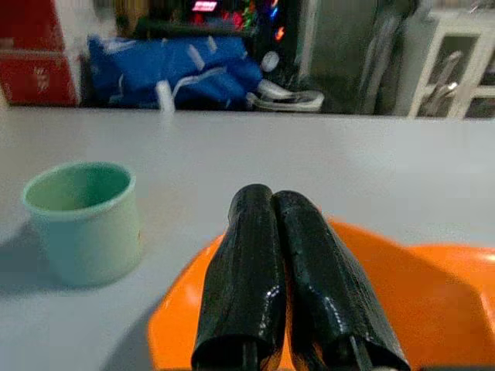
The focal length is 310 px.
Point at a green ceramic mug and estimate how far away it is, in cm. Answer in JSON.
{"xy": [88, 247], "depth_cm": 23.7}
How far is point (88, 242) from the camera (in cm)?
23.4
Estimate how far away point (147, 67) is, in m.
0.62
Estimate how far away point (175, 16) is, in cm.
105.4
